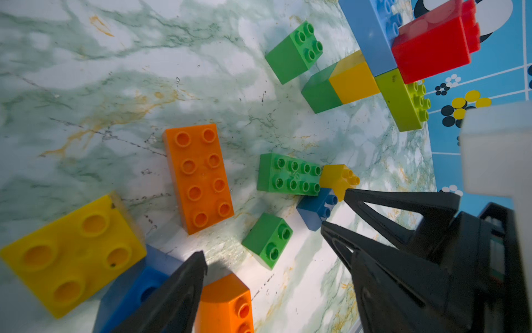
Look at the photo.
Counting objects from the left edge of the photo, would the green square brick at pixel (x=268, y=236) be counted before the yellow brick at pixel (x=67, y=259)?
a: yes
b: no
b

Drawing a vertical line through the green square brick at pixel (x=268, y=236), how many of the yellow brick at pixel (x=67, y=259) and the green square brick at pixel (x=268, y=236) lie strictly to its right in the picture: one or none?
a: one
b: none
b

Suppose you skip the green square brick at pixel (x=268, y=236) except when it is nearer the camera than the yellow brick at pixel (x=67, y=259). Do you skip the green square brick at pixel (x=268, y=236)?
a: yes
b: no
a

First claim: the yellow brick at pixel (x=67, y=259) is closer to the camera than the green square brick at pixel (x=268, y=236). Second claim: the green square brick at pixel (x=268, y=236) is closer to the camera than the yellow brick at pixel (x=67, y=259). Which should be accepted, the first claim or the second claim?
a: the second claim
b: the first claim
b

